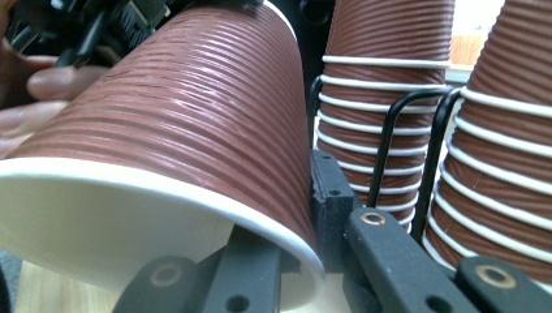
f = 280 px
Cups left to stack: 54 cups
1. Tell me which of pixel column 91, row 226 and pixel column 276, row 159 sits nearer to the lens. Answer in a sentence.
The closer one is pixel column 276, row 159.
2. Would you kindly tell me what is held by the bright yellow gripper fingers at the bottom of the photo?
The gripper fingers are dark grey, not yellow; they're at a paper cup.
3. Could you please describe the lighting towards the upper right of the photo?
Bright, almost washed out
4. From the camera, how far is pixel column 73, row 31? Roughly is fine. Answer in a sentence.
I'd estimate 6 inches.
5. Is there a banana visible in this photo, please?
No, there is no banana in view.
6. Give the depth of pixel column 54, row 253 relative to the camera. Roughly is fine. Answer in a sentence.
It's 4 inches away.
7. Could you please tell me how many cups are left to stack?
54 cups
